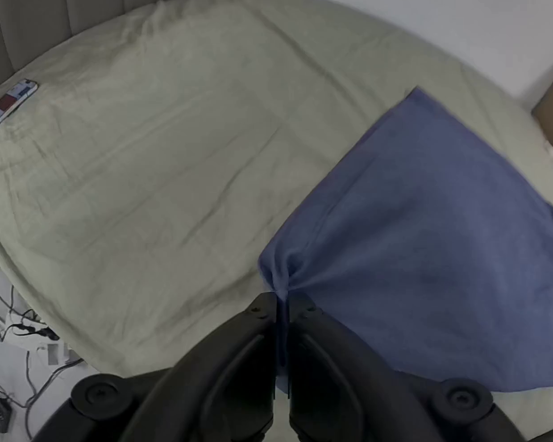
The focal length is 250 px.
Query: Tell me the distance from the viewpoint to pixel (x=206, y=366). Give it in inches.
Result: About 2.5 in.
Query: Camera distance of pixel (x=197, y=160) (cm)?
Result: Roughly 22.7 cm from the viewpoint.
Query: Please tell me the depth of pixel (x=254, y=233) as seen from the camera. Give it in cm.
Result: 20.1 cm from the camera.
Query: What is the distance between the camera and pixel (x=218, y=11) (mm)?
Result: Estimated at 450 mm.
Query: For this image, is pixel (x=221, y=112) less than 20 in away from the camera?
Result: Yes
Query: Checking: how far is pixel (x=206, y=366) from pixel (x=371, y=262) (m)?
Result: They're about 0.168 m apart.
